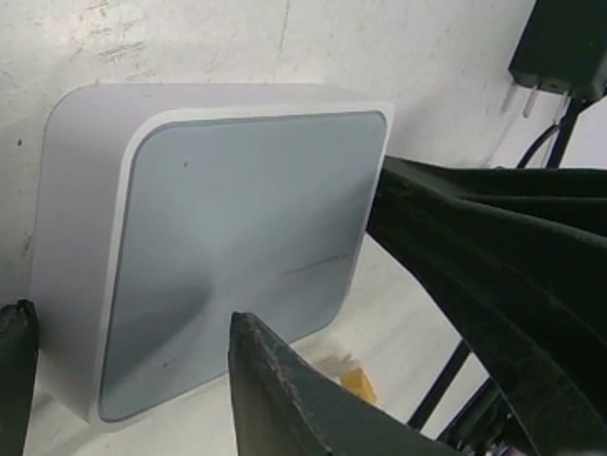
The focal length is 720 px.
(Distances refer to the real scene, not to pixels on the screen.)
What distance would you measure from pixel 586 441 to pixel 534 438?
0.059 feet

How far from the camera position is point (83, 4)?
13.1 cm

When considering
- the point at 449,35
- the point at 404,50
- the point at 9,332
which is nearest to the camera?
the point at 9,332

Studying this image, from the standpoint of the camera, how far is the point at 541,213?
0.719 ft

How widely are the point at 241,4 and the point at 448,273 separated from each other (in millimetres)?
93

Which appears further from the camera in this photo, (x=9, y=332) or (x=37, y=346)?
(x=37, y=346)

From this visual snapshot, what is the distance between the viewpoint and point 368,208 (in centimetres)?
21.0

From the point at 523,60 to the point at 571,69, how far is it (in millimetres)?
20

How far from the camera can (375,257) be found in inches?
11.42

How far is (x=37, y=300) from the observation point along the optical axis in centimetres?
14.0

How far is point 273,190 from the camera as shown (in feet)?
0.533

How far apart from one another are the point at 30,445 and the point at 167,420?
0.052 m

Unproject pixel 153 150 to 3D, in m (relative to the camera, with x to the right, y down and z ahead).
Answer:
(-0.026, -0.014, 0.124)

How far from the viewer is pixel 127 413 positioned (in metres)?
0.144

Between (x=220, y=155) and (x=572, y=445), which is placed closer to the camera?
(x=220, y=155)

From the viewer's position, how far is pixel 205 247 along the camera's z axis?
148 mm

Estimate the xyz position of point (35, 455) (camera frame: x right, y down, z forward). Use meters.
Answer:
(-0.063, 0.054, 0.161)

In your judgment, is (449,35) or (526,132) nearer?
(449,35)

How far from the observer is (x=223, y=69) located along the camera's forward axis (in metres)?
0.173

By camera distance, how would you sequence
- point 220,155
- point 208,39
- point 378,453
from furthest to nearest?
point 208,39, point 220,155, point 378,453

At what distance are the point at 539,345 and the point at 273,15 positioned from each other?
104 mm

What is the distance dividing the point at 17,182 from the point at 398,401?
287 millimetres

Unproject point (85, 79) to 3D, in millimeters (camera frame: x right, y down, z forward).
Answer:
(-43, -30, 138)
